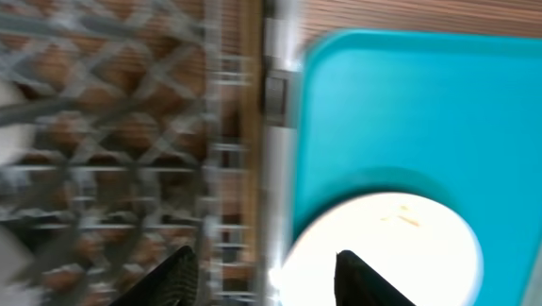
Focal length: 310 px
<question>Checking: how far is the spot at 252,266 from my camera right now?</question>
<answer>Roughly 11.5in from the viewpoint.</answer>
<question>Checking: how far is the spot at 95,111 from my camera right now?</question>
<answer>Roughly 9.6in from the viewpoint.</answer>
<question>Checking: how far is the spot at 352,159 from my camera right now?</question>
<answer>Roughly 10.9in from the viewpoint.</answer>
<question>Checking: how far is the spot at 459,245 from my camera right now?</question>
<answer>Roughly 11.8in from the viewpoint.</answer>
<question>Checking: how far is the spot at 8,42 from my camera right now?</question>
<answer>Roughly 8.7in from the viewpoint.</answer>
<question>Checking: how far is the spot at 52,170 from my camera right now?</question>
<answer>Roughly 9.9in from the viewpoint.</answer>
